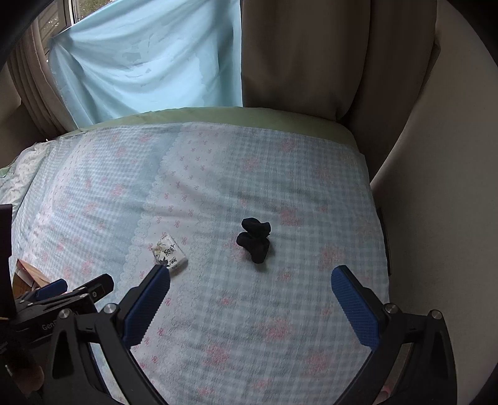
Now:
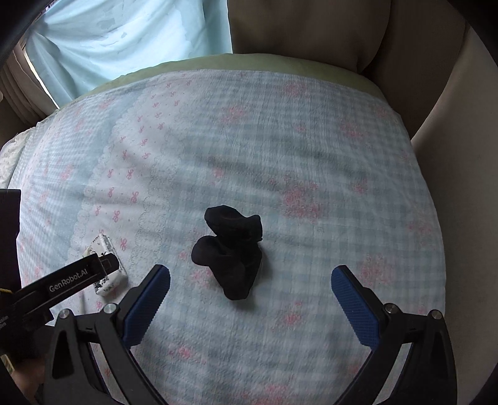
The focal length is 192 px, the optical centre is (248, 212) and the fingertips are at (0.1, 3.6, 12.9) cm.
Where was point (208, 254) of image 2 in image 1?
[245, 239]
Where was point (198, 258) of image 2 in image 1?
[240, 241]
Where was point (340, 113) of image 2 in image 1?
[315, 162]
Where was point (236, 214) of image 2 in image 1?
[257, 222]
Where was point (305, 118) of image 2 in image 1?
[293, 167]
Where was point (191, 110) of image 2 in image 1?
[222, 158]
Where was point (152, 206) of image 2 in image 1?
[204, 218]
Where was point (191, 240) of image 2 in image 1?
[230, 237]
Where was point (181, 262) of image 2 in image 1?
[225, 249]
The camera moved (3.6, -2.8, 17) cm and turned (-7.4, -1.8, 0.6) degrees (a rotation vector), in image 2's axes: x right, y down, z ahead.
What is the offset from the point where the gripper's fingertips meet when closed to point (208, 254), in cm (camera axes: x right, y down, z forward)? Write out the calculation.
Same point in image 1: (245, 239)
Lens distortion: small
With the camera's turn undone = (245, 239) rotated by (7.4, 1.8, -0.6) degrees = (251, 214)
Disparity in x = 251 - 208 = 43 px
Pixels from centre = 251 - 248 = 3 px
Depth = (focal length × move right - pixels from centre × move ahead) / disparity = (192 × 3.6 - 3 × 17) / 43 = (691.2 - 51) / 43 = 640.2 / 43 = 14.9 cm
Right of the camera ≈ -3.2 cm
Down from the camera ≈ 3.4 cm
Offset = (right, down, depth) - fingertips = (-3.2, 3.4, 14.9) - (0.1, 3.6, 12.9) = (-3.3, -0.2, 2.0) cm
Is that point where the fingertips would close? no
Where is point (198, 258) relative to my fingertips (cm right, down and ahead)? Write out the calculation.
Same point in image 1: (240, 241)
Lens distortion: small
With the camera's turn undone = (240, 241) rotated by (7.4, 1.8, -0.6) degrees = (246, 216)
Disparity in x = 246 - 198 = 48 px
Pixels from centre = 246 - 248 = -2 px
Depth = (focal length × move right - pixels from centre × move ahead) / disparity = (192 × 3.6 - (-2) × 17) / 48 = (691.2 - (-34)) / 48 = 725.2 / 48 = 15.1 cm
Right of the camera ≈ -4.1 cm
Down from the camera ≈ 3.8 cm
Offset = (right, down, depth) - fingertips = (-4.1, 3.8, 15.1) - (0.1, 3.6, 12.9) = (-4.2, 0.2, 2.2) cm
Is that point where the fingertips would close? no
